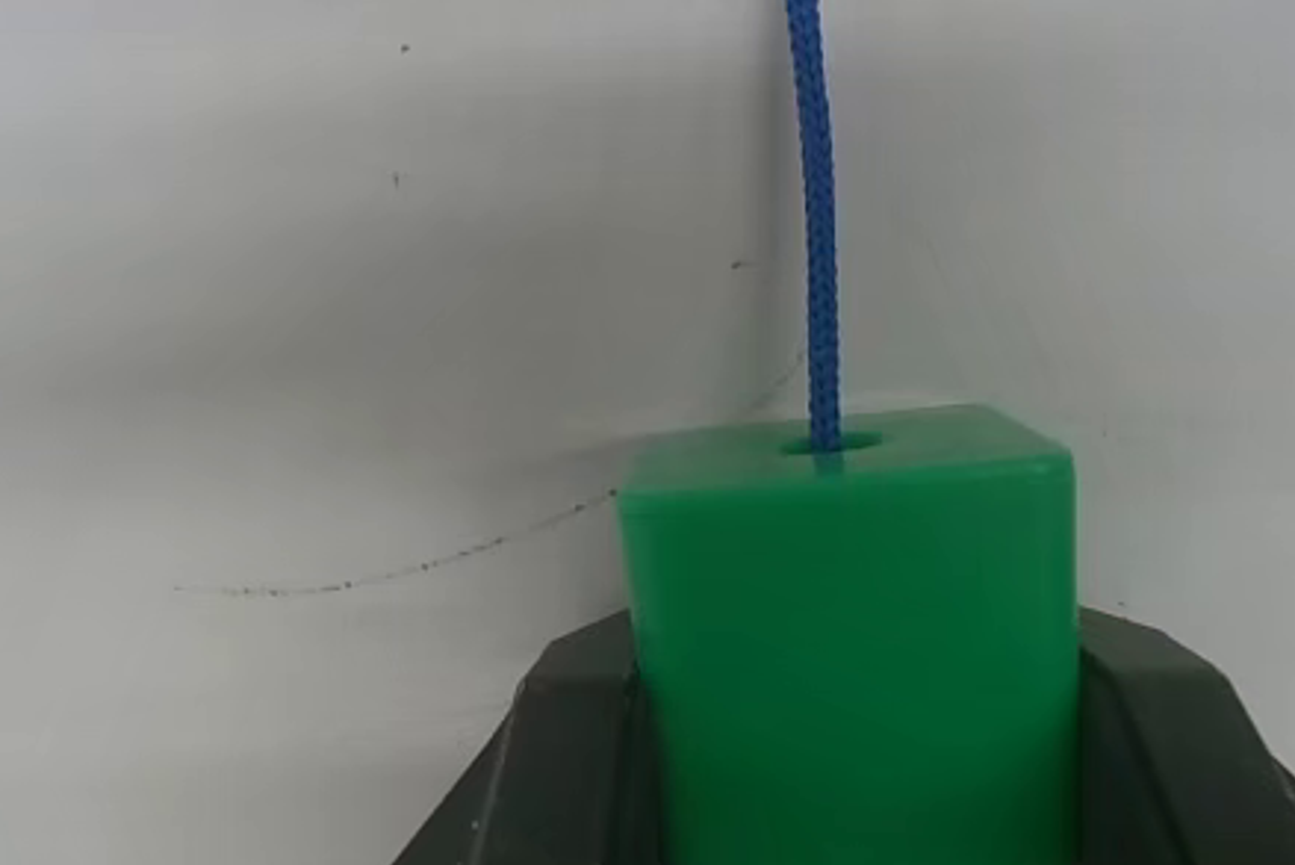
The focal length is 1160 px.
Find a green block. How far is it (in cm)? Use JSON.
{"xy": [853, 618], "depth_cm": 7.6}
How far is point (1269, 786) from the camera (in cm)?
6.7
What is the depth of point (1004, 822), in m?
0.079
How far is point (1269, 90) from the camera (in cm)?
9.3
